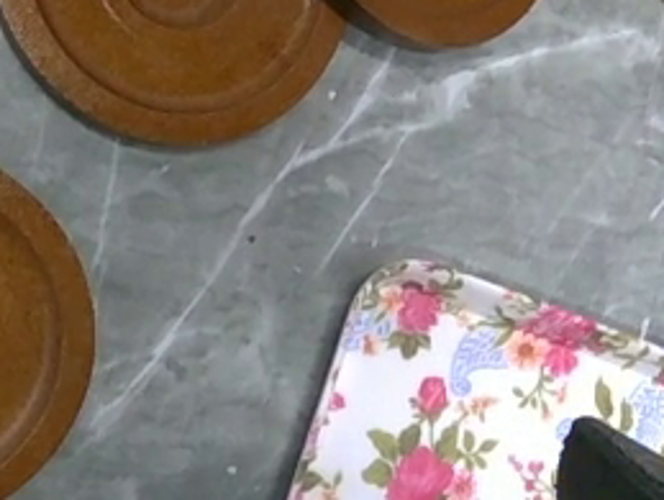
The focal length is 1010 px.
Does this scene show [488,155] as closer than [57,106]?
No

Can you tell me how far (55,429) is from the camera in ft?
0.950

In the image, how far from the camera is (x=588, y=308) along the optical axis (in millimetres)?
382

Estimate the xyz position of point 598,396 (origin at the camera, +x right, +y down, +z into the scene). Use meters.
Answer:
(0.101, 0.056, 0.382)

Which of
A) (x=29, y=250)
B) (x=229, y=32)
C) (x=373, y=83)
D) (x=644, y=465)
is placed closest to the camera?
(x=644, y=465)

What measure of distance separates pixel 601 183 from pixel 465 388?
9.4 centimetres

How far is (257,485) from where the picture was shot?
328mm

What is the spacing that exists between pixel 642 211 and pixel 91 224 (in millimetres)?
211

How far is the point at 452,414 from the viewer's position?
0.355 m

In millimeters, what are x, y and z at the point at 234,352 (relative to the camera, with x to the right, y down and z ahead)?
(-31, 33, 321)

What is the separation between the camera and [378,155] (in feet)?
1.113

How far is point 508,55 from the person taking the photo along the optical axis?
0.359 meters

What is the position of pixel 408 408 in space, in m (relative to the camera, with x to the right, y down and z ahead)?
(0.027, 0.055, 0.347)

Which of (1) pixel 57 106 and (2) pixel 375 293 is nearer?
(1) pixel 57 106

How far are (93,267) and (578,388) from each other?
0.614 feet

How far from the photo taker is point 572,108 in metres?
0.373

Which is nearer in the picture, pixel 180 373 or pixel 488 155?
pixel 180 373

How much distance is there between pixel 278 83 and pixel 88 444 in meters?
0.125

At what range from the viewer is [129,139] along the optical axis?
30.3 cm

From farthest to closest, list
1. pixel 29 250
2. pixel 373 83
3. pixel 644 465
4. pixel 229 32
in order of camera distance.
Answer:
pixel 373 83
pixel 229 32
pixel 29 250
pixel 644 465

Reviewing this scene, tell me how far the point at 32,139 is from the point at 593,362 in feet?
0.718

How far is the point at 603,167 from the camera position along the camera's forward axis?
38.0cm

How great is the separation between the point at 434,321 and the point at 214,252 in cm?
8.4
